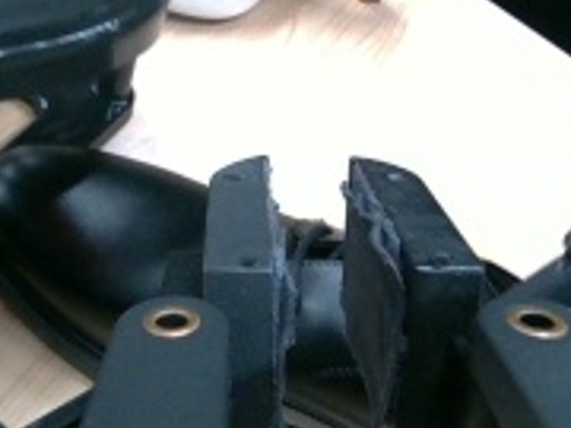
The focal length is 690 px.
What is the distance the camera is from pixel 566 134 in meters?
0.467

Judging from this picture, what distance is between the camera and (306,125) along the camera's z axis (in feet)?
1.283

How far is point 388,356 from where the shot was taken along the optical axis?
8.3 cm

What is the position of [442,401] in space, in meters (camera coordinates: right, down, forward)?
(0.019, 0.022, 0.083)

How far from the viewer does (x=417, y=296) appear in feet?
0.250

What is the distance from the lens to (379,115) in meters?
0.416

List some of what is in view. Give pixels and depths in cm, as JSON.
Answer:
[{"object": "black shoe", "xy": [93, 220], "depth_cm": 24.8}]

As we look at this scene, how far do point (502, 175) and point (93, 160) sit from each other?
0.847 feet

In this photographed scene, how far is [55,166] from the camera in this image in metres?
0.260

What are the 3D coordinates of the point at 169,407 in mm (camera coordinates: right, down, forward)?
(-10, 16, 58)

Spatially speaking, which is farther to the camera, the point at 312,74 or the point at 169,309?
the point at 312,74

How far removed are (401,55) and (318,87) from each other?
7.6cm

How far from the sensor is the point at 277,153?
37.2 centimetres

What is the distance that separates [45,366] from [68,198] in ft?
0.231

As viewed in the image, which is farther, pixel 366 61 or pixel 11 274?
pixel 366 61

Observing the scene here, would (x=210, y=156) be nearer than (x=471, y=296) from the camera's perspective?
No

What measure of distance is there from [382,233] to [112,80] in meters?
0.268

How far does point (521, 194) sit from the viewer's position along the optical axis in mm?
420
